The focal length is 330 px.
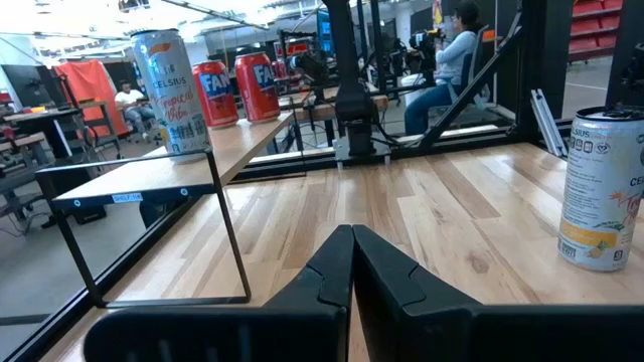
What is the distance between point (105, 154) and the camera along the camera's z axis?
394.8 cm

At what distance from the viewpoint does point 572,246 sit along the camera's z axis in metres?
0.33

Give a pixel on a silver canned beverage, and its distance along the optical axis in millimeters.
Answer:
[169, 93], 414 millimeters

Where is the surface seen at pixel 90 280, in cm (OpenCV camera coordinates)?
(-28.5, 11.7, 39.2)

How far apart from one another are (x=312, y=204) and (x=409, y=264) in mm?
522

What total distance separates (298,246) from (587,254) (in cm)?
33.5

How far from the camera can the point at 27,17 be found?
12.158ft

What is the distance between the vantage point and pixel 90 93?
3714 millimetres

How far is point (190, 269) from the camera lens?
45.1 centimetres

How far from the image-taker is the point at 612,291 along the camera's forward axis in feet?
0.99

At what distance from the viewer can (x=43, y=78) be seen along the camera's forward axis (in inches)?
138.12

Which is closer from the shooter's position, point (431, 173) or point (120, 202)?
point (120, 202)

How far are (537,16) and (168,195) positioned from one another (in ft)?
2.39

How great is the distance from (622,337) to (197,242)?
21.60 inches

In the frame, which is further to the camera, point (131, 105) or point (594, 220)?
point (131, 105)

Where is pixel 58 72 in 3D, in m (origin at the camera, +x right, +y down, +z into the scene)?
(-2.936, -1.229, 3.565)

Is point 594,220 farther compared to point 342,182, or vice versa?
point 342,182

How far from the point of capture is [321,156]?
0.81m
